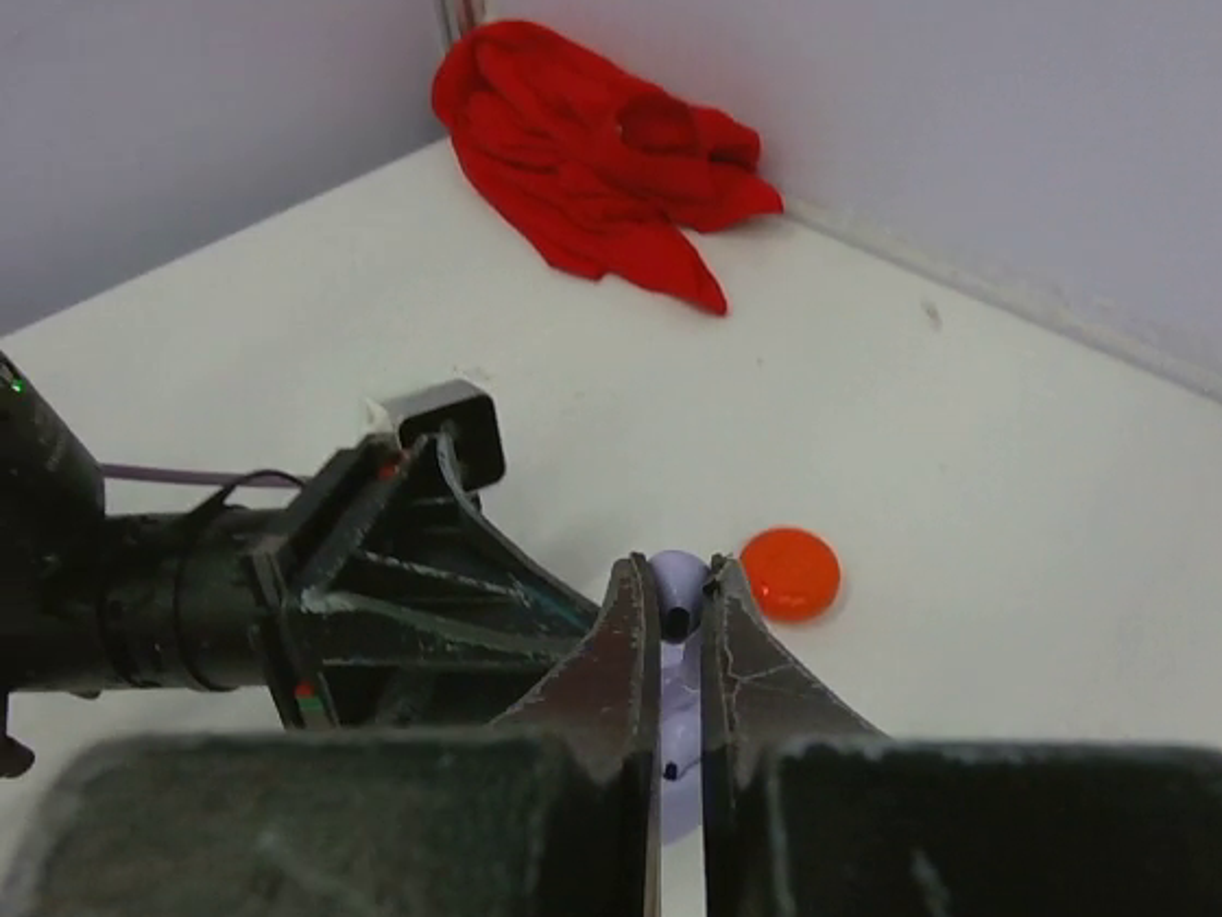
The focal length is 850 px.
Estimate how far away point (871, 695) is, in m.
0.37
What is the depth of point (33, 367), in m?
0.52
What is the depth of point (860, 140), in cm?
56.1
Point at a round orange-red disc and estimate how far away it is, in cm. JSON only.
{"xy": [793, 568], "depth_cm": 39.7}
